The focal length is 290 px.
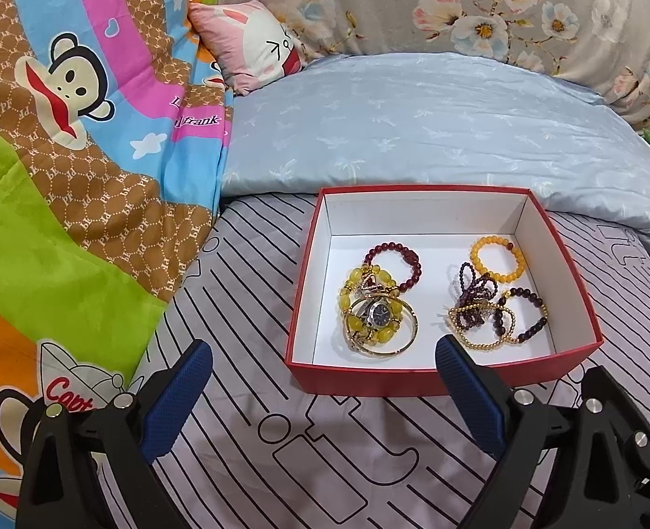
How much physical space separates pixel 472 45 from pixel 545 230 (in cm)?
94.7

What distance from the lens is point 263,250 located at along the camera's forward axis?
0.324 metres

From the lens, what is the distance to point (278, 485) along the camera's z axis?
16.2 centimetres

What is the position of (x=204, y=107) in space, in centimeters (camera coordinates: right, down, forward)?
(-24.3, -31.4, 47.9)

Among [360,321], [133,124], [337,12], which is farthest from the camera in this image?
[337,12]

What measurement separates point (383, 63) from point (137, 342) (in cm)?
97.7

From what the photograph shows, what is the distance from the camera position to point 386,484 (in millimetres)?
156

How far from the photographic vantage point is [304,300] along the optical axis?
0.692ft

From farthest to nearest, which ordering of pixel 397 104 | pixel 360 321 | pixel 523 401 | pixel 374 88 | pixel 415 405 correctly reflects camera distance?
1. pixel 374 88
2. pixel 397 104
3. pixel 360 321
4. pixel 415 405
5. pixel 523 401

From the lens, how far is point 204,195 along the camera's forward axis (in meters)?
0.371

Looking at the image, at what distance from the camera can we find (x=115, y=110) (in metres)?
0.324

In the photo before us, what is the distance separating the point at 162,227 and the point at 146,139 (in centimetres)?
15.8

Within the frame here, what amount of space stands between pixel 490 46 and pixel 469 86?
38.5 cm

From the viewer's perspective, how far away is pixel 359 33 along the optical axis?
0.767 meters

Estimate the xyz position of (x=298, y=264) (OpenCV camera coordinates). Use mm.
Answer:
(-27, 0, 302)

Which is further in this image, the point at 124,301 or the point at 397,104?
the point at 397,104

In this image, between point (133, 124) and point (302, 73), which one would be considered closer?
point (133, 124)

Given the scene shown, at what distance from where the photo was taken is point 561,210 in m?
0.291

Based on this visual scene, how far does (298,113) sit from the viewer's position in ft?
1.675

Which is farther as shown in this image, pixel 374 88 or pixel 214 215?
pixel 374 88

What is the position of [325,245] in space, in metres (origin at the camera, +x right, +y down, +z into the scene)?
(0.000, -0.019, 0.293)

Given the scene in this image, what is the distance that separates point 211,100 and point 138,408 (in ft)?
2.022

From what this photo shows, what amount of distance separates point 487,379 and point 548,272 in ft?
0.698
